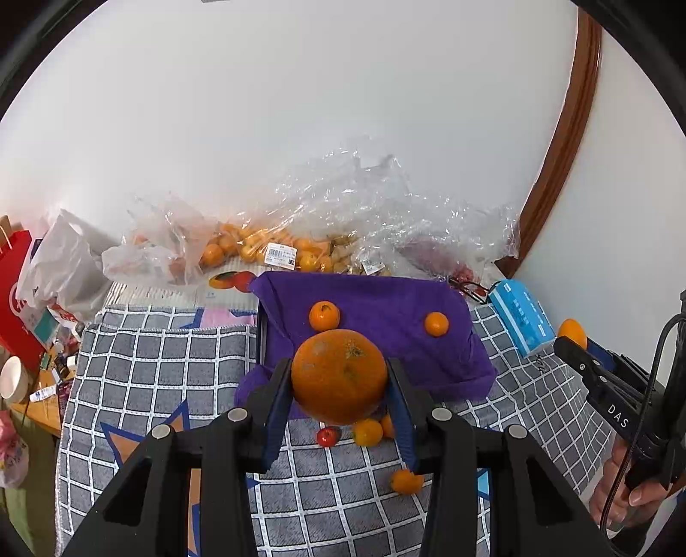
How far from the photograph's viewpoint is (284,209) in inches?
16.04

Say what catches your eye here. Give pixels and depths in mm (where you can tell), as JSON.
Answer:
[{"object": "purple towel", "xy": [386, 309], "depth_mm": 420}, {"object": "red paper bag", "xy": [13, 300]}, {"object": "small red fruit", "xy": [328, 436], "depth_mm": 256}, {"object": "checked cloth", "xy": [172, 364], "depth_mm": 283}]

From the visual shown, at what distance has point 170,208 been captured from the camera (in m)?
0.279

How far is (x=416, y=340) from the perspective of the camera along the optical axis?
38.7cm

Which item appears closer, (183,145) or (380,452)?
(380,452)

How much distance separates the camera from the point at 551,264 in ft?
1.766

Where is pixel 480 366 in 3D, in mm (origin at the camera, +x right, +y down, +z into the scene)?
(217, 104, 351)

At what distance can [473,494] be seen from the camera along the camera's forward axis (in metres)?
0.042

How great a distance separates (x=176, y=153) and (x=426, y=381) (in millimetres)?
553

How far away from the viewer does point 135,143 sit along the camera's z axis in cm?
30.5

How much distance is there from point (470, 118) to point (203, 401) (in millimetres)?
655

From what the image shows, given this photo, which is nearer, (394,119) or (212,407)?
(212,407)

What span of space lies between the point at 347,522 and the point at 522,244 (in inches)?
30.41

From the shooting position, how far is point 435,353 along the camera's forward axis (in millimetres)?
376

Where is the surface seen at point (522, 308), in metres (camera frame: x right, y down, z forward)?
(0.350, 0.020, 0.411)

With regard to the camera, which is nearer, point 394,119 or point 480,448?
point 480,448

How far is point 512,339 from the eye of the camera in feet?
1.368

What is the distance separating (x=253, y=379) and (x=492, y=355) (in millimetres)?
391
